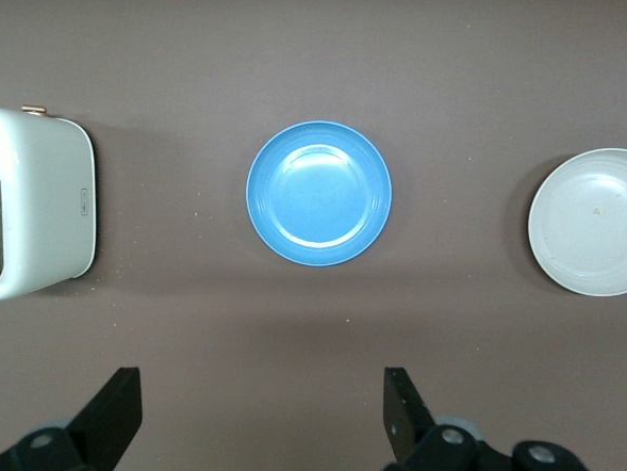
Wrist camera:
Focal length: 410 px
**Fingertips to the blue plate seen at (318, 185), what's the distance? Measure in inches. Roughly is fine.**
17 inches

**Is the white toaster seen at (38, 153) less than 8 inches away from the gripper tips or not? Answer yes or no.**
No

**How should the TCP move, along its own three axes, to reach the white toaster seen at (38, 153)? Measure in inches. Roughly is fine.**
11 inches left / 4 inches up / 13 inches forward

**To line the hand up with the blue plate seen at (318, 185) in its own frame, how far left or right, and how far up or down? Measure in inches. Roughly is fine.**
2 inches right / 3 inches up

